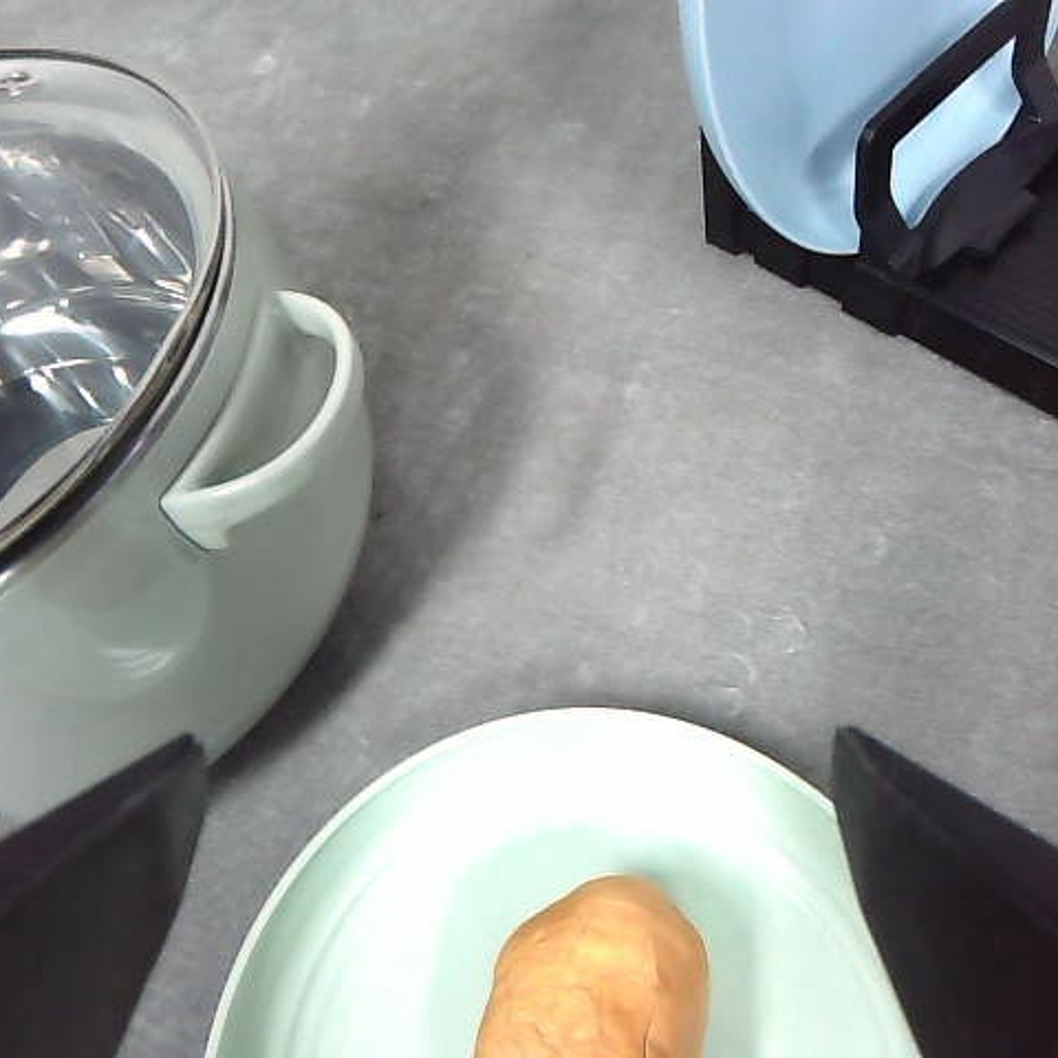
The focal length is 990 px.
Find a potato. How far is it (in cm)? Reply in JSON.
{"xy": [600, 979], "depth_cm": 23.3}
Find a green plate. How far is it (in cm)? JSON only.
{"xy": [364, 959], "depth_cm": 29.5}
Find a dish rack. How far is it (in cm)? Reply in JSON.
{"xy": [1052, 274], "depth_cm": 37.2}
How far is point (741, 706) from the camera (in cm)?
31.8
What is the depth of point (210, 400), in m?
0.258
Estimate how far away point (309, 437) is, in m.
0.248
